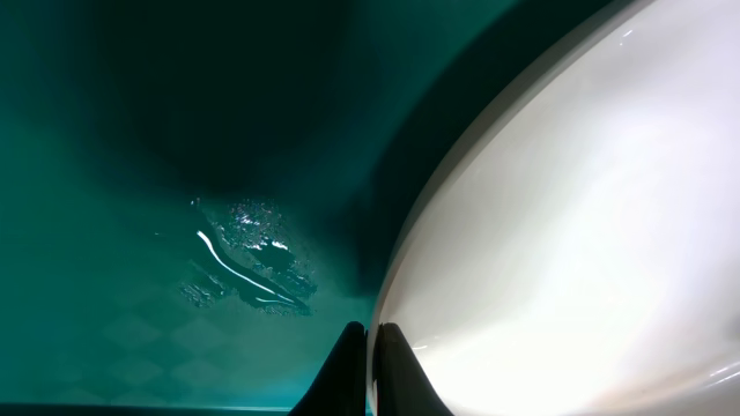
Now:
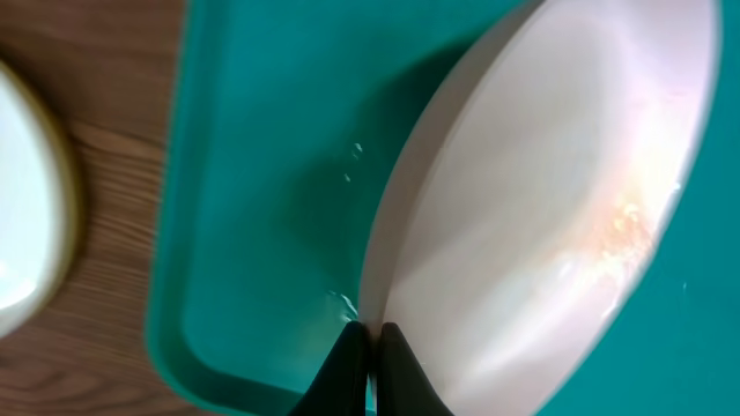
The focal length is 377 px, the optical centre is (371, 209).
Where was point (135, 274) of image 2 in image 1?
out of view
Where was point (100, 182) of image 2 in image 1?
out of view
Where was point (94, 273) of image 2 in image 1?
out of view
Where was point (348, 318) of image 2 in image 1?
[208, 283]
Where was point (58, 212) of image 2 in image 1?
out of view
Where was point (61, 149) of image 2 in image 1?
out of view
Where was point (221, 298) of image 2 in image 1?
out of view
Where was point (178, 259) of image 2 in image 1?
out of view
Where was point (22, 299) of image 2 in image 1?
out of view
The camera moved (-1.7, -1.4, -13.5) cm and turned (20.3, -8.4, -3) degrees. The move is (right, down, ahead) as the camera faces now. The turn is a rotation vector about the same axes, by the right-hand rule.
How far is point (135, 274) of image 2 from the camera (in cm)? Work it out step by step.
In image 1: out of view, so can't triangulate
Depth by eye ≈ 22.5 cm
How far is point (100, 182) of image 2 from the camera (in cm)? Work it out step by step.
In image 1: out of view, so can't triangulate
Depth by eye ≈ 21.3 cm
